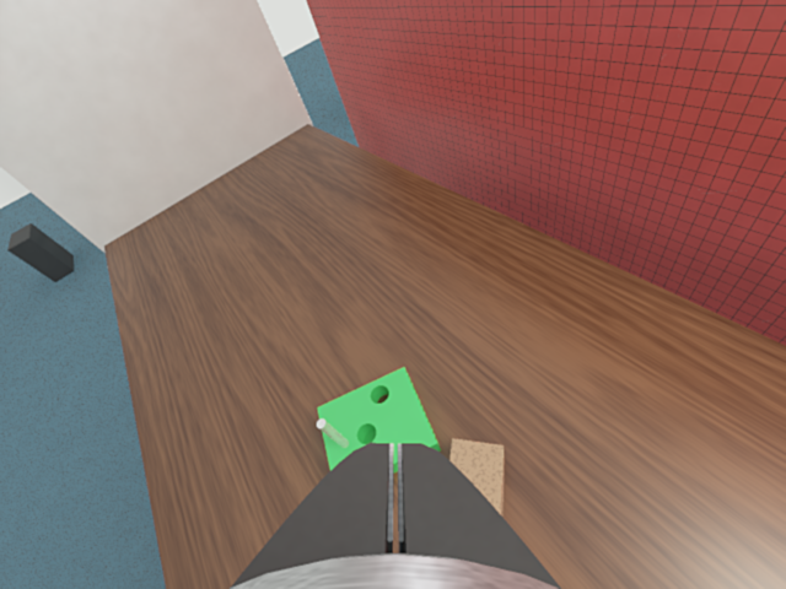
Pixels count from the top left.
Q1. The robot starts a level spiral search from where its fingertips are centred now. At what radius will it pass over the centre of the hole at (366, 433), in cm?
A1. Approximately 15.7 cm

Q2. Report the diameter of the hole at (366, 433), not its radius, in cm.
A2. Approximately 2.3 cm

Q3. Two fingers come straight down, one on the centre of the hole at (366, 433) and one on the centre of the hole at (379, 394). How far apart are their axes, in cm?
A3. Approximately 4.6 cm

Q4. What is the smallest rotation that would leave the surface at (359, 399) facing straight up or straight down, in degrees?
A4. Approximately 0°

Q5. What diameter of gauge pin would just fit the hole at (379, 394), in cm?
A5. Approximately 2.3 cm

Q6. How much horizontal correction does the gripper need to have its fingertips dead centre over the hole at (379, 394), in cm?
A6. Approximately 18.3 cm

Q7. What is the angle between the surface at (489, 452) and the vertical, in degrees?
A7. Approximately 90°

